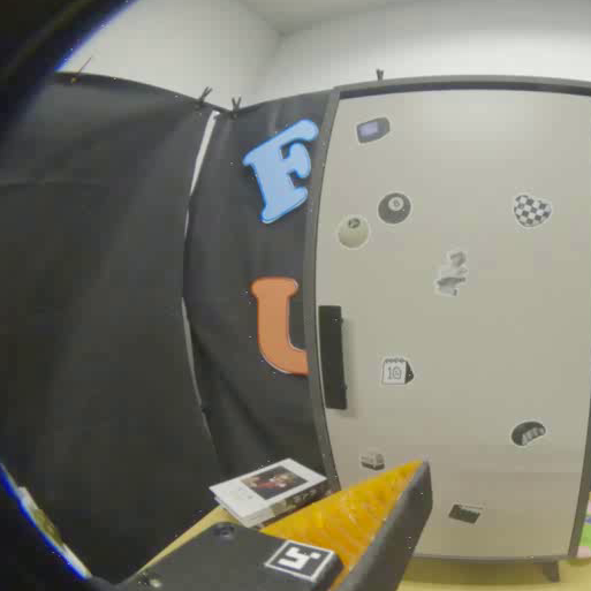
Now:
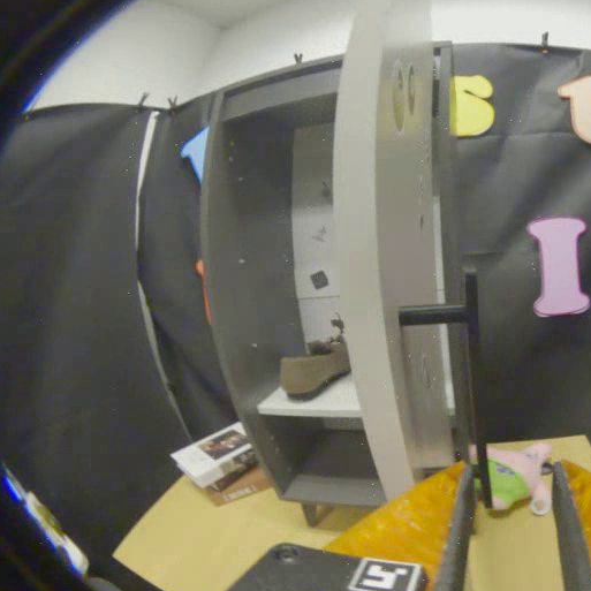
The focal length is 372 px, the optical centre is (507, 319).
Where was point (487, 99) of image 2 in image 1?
hidden
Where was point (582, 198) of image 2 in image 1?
out of view
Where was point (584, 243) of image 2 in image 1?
out of view
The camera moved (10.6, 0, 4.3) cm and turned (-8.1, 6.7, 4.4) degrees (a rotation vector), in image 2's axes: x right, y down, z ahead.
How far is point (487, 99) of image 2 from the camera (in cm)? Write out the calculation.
Same point in image 1: hidden, so can't triangulate
Estimated depth ≈ 90.7 cm
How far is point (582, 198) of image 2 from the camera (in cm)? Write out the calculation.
Same point in image 1: out of view, so can't triangulate
Estimated depth ≈ 96.8 cm
